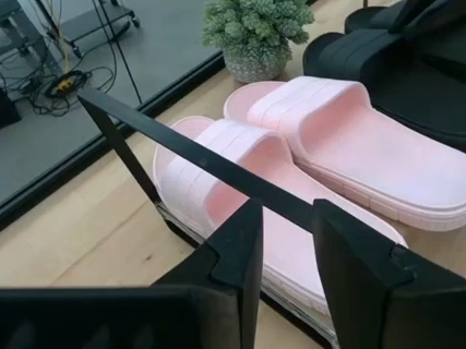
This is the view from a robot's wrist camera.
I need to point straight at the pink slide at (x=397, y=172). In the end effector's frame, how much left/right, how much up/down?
It's 9.9 cm to the right and 5.2 cm down in the gripper's frame.
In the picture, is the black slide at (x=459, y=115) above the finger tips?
Yes.
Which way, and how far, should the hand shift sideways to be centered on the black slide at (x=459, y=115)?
Maybe 16.7 cm to the right.
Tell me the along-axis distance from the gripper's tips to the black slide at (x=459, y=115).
20.8 cm in the pointing direction.
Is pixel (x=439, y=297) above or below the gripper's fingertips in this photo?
In the photo, pixel (x=439, y=297) is below the gripper's fingertips.
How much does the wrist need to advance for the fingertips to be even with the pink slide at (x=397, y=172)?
16.1 cm in the pointing direction.
